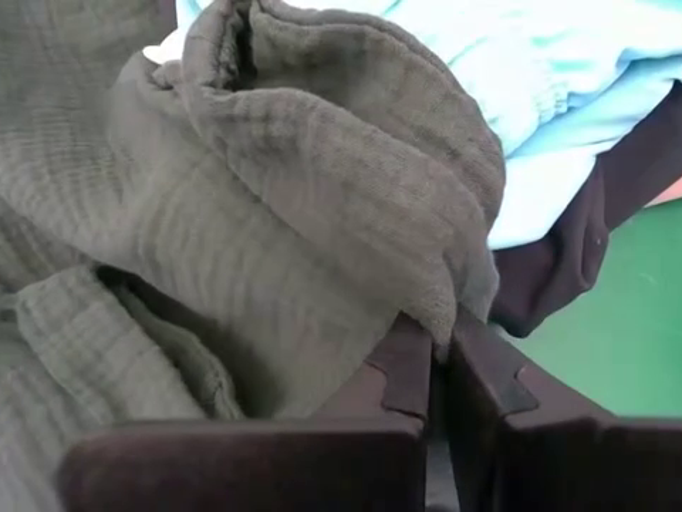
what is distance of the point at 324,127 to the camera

The point at 324,127 sits about 10.6 cm away.

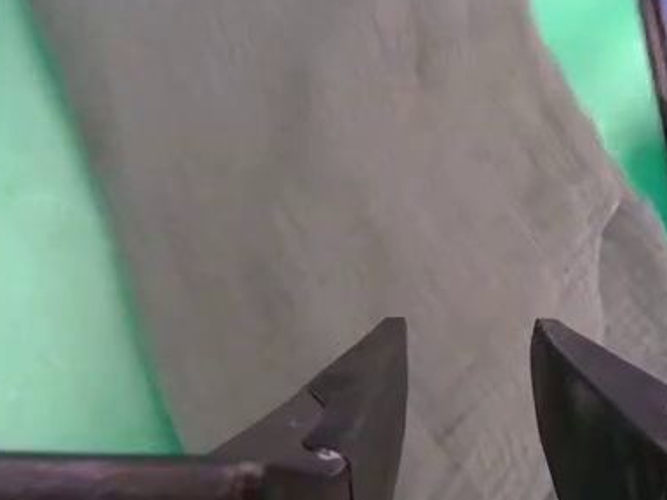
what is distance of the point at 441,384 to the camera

The point at 441,384 sits about 16.6 cm away.

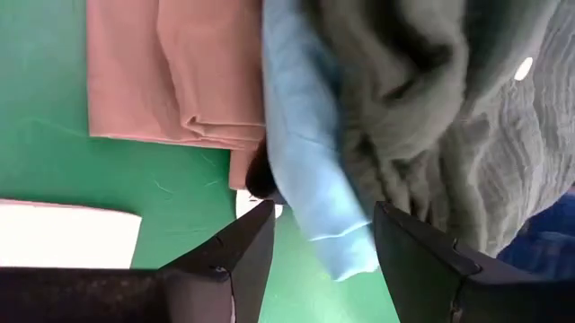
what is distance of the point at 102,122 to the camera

The point at 102,122 sits about 13.7 cm away.

